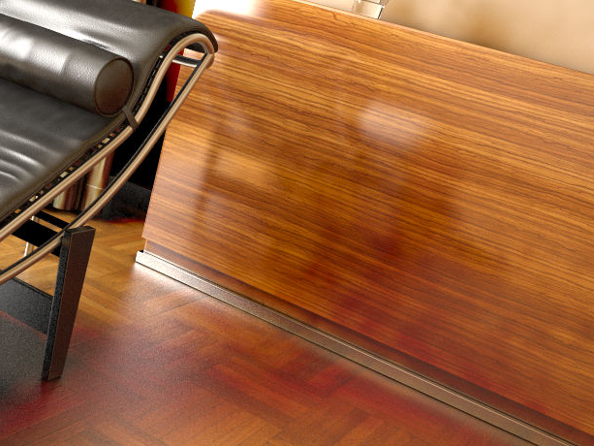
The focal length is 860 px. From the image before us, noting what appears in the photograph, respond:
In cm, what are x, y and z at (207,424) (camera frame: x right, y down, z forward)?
(-19, 42, 183)

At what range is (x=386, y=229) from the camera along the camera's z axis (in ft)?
7.41

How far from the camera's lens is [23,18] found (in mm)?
1941

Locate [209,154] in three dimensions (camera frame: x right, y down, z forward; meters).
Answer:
(-0.25, -0.20, 2.48)

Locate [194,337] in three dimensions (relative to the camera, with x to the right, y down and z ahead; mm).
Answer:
(-267, 297, 2233)

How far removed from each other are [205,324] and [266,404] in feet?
1.36

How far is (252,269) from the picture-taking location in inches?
96.7

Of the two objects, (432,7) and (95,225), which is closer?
(432,7)

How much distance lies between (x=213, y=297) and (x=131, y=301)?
28 centimetres

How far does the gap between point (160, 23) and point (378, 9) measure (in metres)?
0.74

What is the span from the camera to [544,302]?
210cm

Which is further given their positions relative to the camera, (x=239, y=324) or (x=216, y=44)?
(x=239, y=324)

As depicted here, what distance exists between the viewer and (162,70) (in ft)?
6.02

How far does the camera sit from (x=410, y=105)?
2.19 metres

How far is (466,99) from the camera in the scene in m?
2.12

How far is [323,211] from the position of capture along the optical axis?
7.66 feet

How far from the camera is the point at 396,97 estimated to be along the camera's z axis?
220 cm

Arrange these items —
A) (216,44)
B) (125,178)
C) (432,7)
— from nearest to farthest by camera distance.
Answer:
(125,178) → (216,44) → (432,7)

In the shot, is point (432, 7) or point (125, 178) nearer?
point (125, 178)

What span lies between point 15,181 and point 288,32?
97cm

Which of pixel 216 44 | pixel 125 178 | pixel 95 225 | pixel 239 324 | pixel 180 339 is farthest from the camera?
pixel 95 225

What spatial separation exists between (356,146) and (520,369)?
69cm

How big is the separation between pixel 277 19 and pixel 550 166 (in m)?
0.83
